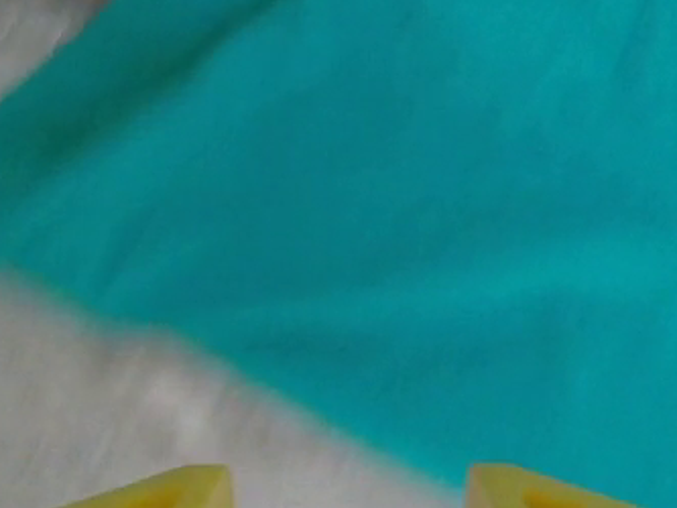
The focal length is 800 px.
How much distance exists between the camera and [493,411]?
19.9 centimetres

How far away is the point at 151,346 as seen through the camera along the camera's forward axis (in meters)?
0.170

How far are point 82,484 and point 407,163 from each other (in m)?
0.100

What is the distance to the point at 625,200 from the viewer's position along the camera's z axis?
0.702 feet

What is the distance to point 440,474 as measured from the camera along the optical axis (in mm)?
197

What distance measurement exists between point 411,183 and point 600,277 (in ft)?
0.198

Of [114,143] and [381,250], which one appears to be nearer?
[114,143]

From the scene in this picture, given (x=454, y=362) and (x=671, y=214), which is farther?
(x=671, y=214)

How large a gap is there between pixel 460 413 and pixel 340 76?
86 millimetres

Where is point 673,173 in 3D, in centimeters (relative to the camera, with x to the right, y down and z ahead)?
(9.3, -2.3, 22.1)

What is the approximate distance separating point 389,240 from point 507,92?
0.165 ft

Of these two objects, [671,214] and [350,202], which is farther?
[671,214]

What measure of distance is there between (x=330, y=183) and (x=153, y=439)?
0.221 feet

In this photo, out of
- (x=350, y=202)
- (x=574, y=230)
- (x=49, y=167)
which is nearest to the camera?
(x=49, y=167)

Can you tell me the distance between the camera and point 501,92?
0.652 ft

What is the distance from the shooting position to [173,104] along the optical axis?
0.552 feet

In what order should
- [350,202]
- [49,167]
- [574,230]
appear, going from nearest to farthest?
[49,167] → [350,202] → [574,230]

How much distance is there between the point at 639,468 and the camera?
216 mm

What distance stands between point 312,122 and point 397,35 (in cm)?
3.1

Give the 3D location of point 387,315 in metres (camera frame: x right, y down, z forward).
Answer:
(0.011, 0.014, 0.187)

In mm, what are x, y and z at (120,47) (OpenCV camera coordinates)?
(-45, -43, 164)

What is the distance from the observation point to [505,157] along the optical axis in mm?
199

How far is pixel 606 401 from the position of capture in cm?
21.1
